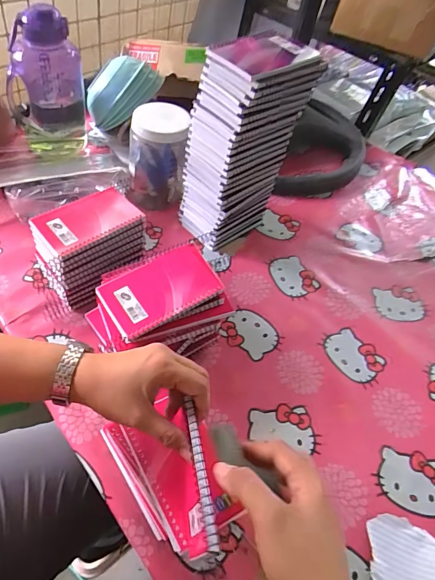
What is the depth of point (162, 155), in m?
0.632
